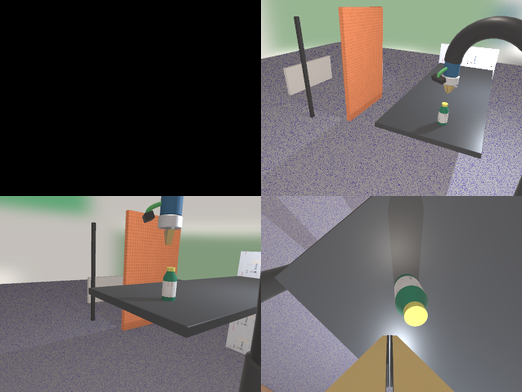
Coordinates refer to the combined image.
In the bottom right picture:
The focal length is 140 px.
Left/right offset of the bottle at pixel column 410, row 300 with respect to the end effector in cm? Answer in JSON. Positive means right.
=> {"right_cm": 2.8}
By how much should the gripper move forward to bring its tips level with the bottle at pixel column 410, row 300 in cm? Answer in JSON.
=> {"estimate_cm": 9.3}
